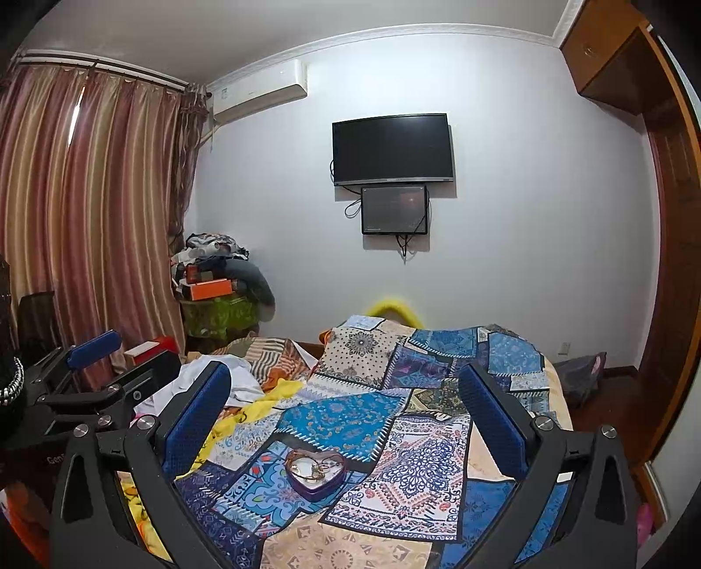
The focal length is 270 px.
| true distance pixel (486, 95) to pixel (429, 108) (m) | 0.42 |
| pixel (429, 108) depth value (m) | 1.37 |
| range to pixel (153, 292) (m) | 1.62 |
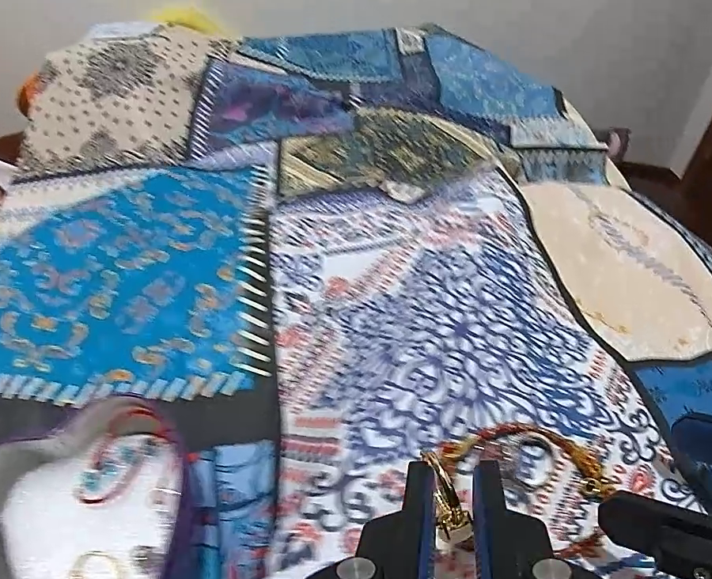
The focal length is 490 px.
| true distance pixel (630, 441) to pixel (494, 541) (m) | 0.12 |
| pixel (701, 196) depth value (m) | 1.72 |
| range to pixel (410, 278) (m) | 0.25 |
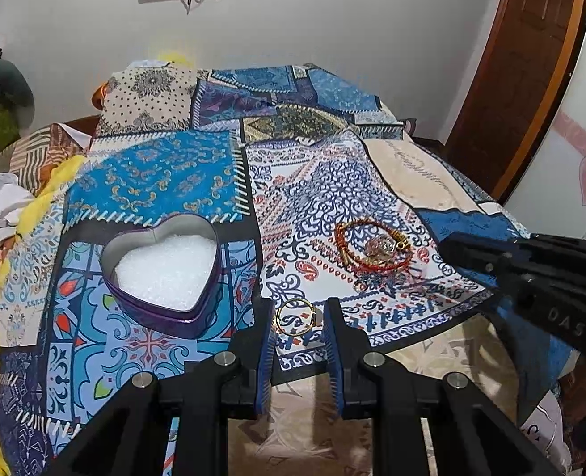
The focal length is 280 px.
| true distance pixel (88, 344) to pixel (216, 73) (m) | 0.73 |
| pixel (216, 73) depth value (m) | 0.65 |
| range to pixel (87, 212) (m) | 0.22 |
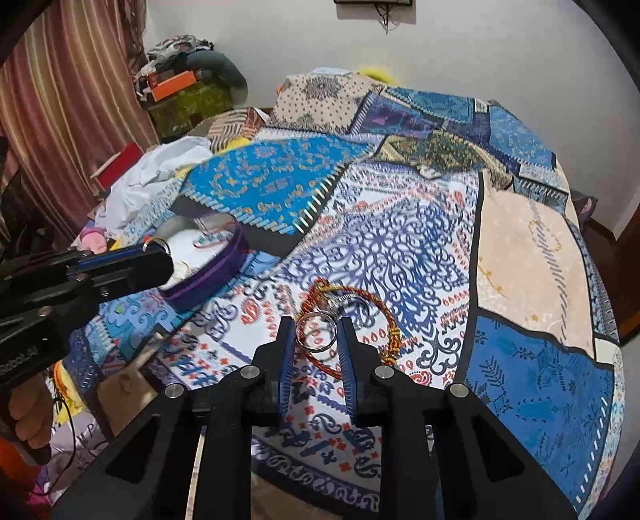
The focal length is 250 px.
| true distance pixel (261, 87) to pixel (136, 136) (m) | 0.96 |
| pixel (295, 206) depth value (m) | 0.27 |
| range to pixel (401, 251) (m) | 0.16 |
